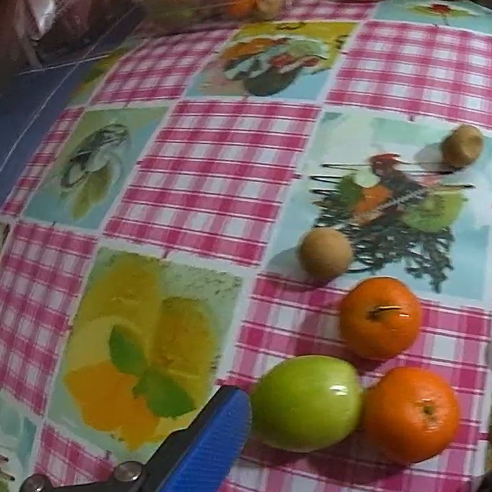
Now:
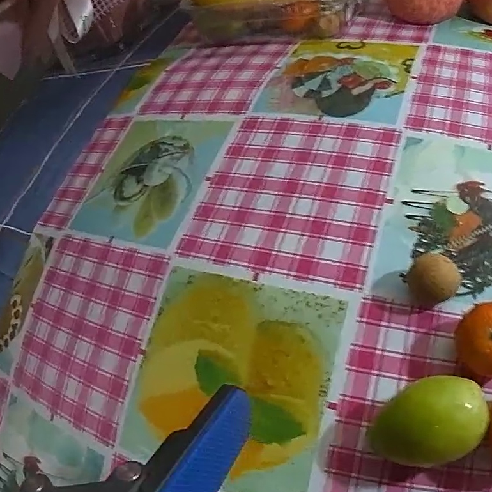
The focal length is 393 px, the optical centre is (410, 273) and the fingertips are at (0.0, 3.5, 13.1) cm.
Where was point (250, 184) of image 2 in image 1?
[173, 166]
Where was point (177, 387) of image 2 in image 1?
[94, 360]
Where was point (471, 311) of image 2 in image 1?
[355, 287]
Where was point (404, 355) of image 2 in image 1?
[292, 333]
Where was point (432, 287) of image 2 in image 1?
[319, 263]
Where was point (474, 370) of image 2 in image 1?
[356, 351]
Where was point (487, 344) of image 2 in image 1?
[363, 323]
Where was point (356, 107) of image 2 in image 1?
[281, 85]
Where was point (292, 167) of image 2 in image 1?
[212, 147]
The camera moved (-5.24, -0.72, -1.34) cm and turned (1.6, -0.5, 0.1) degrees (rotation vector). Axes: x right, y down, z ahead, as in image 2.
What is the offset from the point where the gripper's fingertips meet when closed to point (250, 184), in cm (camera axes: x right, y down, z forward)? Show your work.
Match in image 1: (173, 166)
Lens distortion: too large to triangulate
Depth ≈ 23.9 cm
Right of the camera ≈ -10.5 cm
Down from the camera ≈ -5.8 cm
From the fingertips = (right, down, depth) − fingertips = (-10.5, -5.8, 23.9) − (0.0, 3.5, 13.1) = (-10.5, -9.3, 10.8) cm
Is that point where the fingertips would close? no
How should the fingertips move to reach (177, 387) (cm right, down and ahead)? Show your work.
Match in image 1: (94, 360)
Lens distortion: too large to triangulate
Depth ≈ 17.9 cm
Right of the camera ≈ -12.6 cm
Down from the camera ≈ 6.2 cm
From the fingertips = (right, down, depth) − fingertips = (-12.6, 6.2, 17.9) − (0.0, 3.5, 13.1) = (-12.6, 2.7, 4.8) cm
Is that point where the fingertips would close? no
